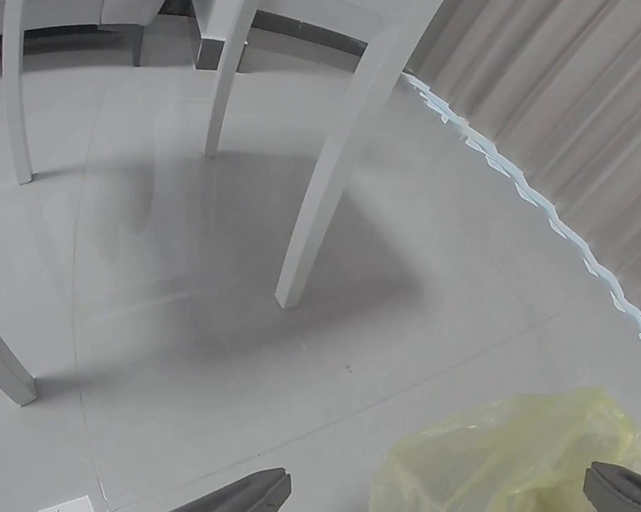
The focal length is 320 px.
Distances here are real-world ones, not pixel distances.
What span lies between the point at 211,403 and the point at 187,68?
3.138ft

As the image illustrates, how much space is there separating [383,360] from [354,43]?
1.864 m

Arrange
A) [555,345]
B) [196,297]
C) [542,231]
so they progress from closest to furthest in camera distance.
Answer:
[196,297] < [555,345] < [542,231]

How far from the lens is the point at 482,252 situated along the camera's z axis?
0.727 metres

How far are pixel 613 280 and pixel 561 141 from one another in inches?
24.91

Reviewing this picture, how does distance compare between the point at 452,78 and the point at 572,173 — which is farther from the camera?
the point at 452,78

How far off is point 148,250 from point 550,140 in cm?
148.3

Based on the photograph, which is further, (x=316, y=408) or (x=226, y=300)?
(x=226, y=300)

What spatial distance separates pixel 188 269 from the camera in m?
0.452

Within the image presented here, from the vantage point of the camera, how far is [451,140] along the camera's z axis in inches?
50.94

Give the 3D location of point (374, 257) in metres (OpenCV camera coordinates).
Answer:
(0.096, 0.003, 0.581)

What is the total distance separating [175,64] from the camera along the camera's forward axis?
92.4cm

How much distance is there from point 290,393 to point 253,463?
90mm

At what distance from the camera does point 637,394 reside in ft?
1.753

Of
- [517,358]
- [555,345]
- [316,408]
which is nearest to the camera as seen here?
[316,408]

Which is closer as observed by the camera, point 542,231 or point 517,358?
point 517,358

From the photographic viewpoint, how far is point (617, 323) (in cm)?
76.0

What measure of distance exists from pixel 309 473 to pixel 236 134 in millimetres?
674

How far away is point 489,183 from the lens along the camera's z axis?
111.1 cm

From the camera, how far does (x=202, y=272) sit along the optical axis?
1.491 ft

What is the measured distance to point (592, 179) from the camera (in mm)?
984

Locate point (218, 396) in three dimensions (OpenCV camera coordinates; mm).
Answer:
(-118, 146, 342)

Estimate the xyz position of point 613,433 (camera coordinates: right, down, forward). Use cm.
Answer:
(19.9, 12.2, 14.1)
